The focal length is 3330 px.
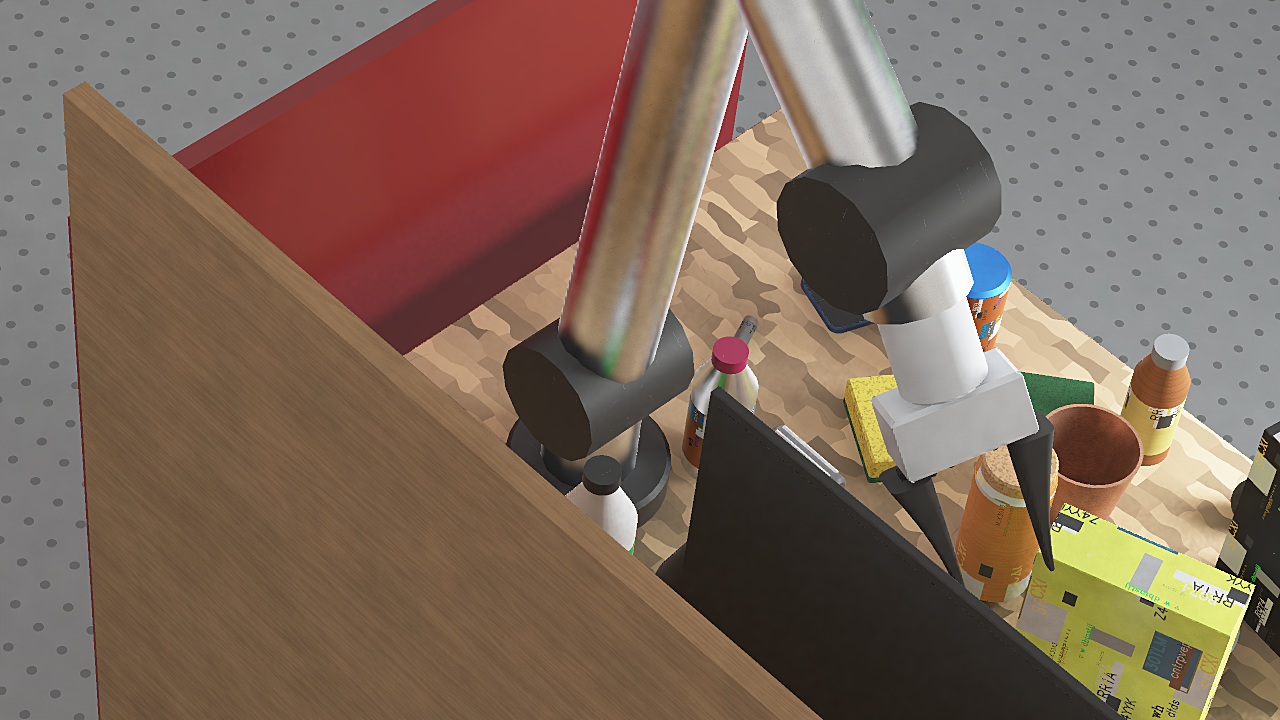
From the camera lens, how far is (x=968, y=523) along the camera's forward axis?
2723 mm

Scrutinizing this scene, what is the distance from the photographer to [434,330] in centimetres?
305.0

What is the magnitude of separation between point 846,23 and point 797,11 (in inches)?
1.40

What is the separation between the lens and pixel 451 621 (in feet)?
7.57

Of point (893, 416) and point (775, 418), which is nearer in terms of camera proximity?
point (893, 416)

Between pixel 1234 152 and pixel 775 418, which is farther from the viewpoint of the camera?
pixel 1234 152

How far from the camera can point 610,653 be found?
2161mm

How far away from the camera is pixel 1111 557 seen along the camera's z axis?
2.55m

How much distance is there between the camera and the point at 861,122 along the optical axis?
2.25 metres

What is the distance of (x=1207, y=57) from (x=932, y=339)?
7.476ft

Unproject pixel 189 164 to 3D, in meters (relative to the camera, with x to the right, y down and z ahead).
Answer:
(-0.353, -0.153, 2.610)

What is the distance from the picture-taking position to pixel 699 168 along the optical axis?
8.078 feet

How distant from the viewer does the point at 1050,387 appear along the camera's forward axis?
2.89 metres

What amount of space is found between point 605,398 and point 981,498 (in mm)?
315

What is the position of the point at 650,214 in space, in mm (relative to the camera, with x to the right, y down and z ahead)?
(8, -109, 2488)

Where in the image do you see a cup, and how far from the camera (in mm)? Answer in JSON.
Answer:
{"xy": [1093, 458], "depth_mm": 2846}

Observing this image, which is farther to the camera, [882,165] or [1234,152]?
[1234,152]

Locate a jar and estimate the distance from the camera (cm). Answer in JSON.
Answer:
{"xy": [998, 530], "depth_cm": 269.7}

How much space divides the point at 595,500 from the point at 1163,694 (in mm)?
468
